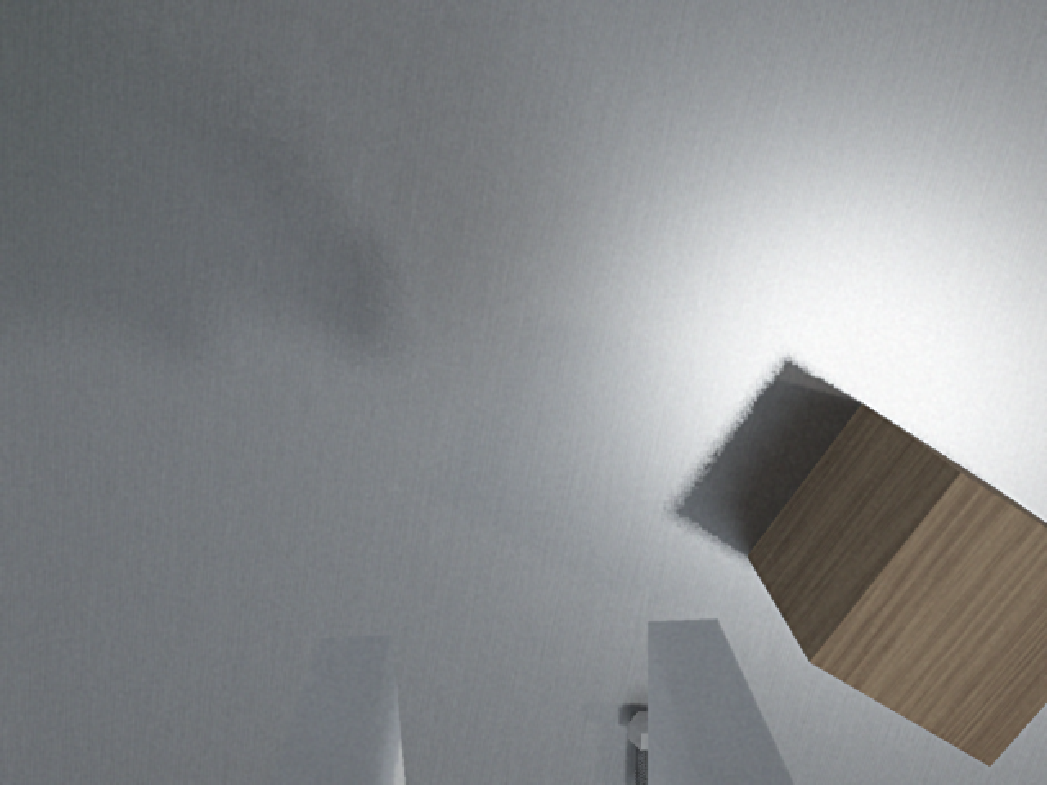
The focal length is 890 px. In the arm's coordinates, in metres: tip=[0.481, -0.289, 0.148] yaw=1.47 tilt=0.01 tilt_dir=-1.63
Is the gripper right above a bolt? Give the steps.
Bolt: at (640, 743)
Going straight down, the gripper lands at: (513, 432)
Error right in the picture ≈ 0.030 m
Error up in the picture ≈ -0.084 m
Picture right, in the arm's axes = (cos(yaw), sin(yaw)) = (cos(1.47), sin(1.47)) = (0.101, 0.995)
Picture up, in the arm's axes = (-sin(yaw), cos(yaw)) = (-0.995, 0.101)
Move = error right × picture right + error up × picture up = 0.030 × (0.101, 0.995) + (-0.084) × (-0.995, 0.101) = (0.087, 0.021) m
New position = tip + move = (0.481, -0.289) + (0.087, 0.021) = (0.568, -0.268) m
Length of the move = √(0.087² + 0.021²) = 0.089 m
Lined up (within 0.02 m)? 0.089 ≥ 0.02, so no
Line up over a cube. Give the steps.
Cube: at (915, 586)
Going straight down, the gripper lands at: (513, 432)
Error right in the picture ≈ 0.079 m
Error up in the picture ≈ -0.020 m
Picture right, in the arm's axes = (cos(yaw), sin(yaw)) = (cos(1.47), sin(1.47)) = (0.101, 0.995)
Picture up, in the arm's axes = (-sin(yaw), cos(yaw)) = (-0.995, 0.101)
Move = error right × picture right + error up × picture up = 0.079 × (0.101, 0.995) + (-0.020) × (-0.995, 0.101) = (0.028, 0.077) m
New position = tip + move = (0.481, -0.289) + (0.028, 0.077) = (0.509, -0.212) m
Length of the move = √(0.028² + 0.077²) = 0.082 m
Already lined up (within 0.02 m)? 0.082 ≥ 0.02, so no
